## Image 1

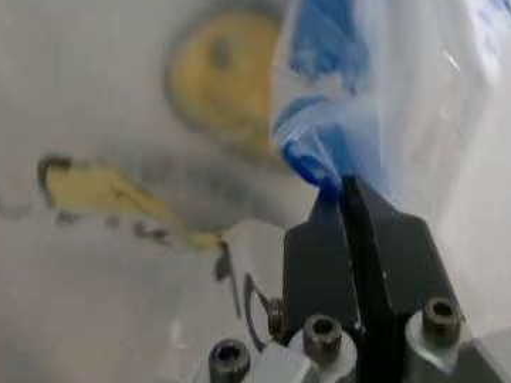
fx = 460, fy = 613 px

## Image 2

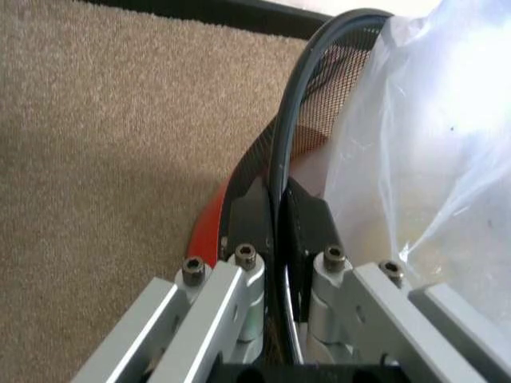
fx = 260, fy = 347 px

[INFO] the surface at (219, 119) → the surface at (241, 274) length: 0.364 m
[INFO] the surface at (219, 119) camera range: 0.422 m
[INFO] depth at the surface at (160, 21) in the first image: 0.286 m
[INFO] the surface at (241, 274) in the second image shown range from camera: 0.079 m
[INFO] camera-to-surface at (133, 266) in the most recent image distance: 0.339 m
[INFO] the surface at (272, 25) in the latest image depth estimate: 0.470 m
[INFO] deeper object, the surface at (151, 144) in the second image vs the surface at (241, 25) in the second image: the surface at (241, 25) in the second image
